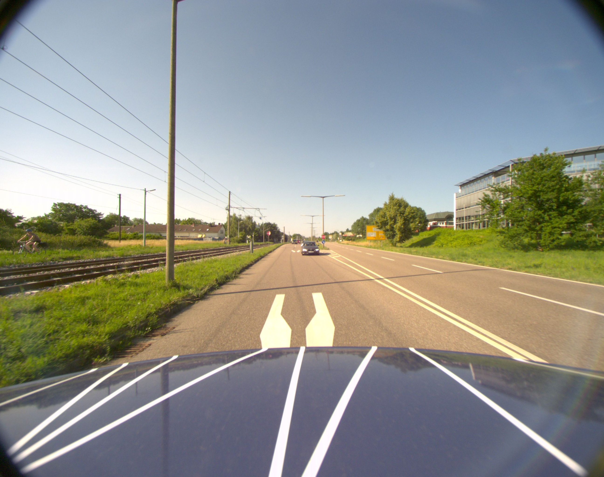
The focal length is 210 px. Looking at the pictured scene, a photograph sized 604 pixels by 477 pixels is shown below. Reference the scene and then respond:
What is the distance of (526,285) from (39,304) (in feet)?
42.9

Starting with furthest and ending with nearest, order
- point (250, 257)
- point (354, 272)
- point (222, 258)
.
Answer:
point (250, 257) → point (222, 258) → point (354, 272)

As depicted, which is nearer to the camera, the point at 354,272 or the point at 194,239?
the point at 354,272

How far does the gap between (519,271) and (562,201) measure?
619 inches

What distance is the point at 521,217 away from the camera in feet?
67.7

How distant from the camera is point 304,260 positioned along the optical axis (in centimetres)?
1897

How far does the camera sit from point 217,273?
9516mm

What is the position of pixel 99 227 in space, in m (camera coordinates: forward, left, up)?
(74.05, 71.11, 4.60)

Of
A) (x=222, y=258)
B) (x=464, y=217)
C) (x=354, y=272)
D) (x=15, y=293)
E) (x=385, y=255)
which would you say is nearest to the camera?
(x=15, y=293)

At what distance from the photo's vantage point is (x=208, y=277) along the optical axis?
335 inches

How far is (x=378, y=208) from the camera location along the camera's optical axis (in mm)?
72946

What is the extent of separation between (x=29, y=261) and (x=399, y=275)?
17.0 m

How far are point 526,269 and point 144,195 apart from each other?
120 feet

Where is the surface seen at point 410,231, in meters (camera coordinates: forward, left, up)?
(36.91, -18.66, 1.67)

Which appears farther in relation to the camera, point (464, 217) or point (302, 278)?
point (464, 217)

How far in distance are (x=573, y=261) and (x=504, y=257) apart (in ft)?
13.9

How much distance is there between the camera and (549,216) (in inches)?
891

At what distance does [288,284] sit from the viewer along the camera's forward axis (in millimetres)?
8294

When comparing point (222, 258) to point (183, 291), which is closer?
point (183, 291)

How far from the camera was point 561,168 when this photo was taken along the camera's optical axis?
65.6 ft

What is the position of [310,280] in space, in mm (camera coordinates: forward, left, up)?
(9034, -321, -1697)

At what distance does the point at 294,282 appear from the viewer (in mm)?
8482

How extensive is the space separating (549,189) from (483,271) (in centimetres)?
1714
